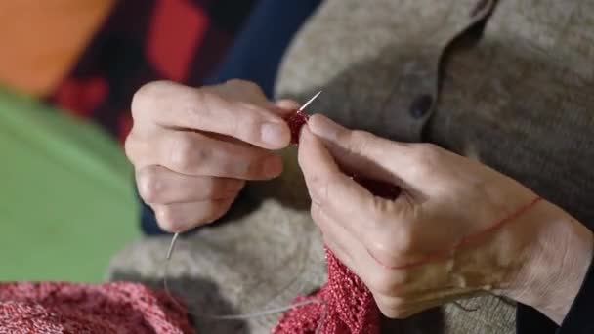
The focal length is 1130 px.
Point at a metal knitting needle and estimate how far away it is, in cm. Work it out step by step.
Pixel: (176, 235)
Edges: (166, 257), (320, 91)
Span in pixels = sqrt((320 - 166)^2 + (257 - 91)^2) = 226 px
Actual span: about 9.5 cm
Distance = focal length * actual span / span in pixels = 1130 * 9.5 / 226 = 47.5 cm
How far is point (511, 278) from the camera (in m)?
0.386
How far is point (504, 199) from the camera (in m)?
0.375
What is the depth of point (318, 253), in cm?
45.3
